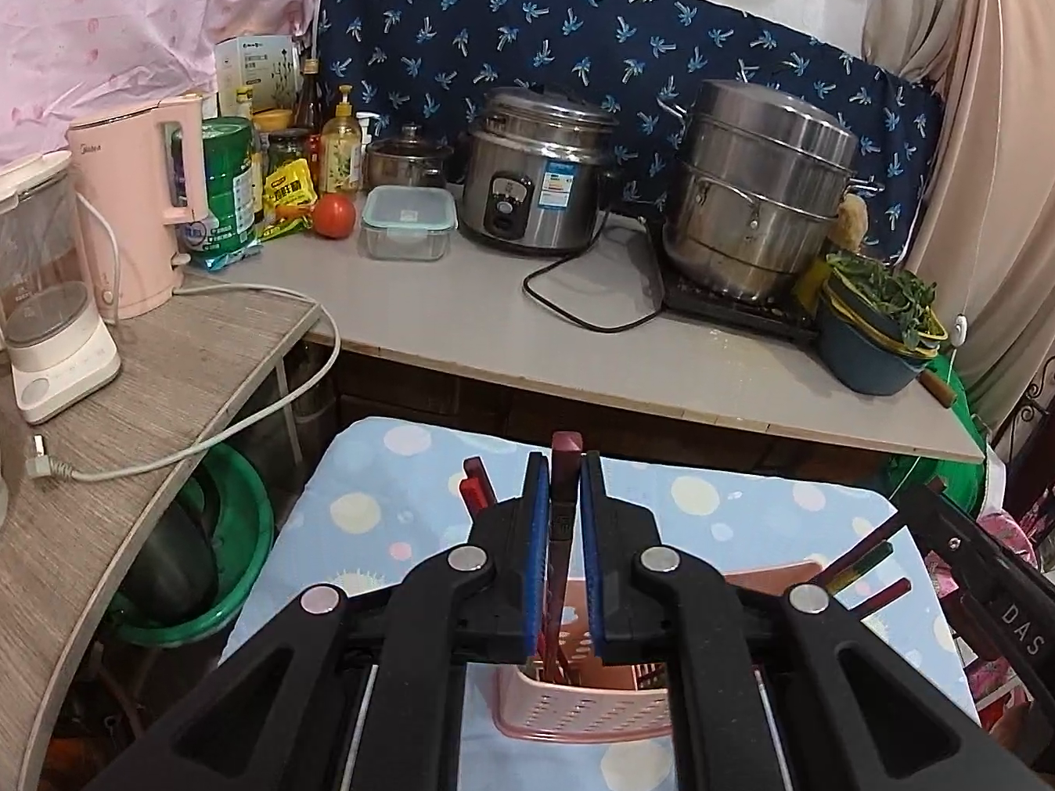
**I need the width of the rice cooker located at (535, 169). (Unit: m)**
About 0.234m across.

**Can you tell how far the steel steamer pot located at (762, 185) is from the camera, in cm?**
It's roughly 62.0cm from the lens.

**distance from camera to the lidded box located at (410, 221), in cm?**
About 67.4cm from the camera.

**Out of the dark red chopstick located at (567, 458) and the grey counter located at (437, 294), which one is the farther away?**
Farther: the grey counter

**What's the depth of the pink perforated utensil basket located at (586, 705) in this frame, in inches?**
I'd estimate 7.5in.

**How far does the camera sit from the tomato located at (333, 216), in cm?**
Around 70.1cm.

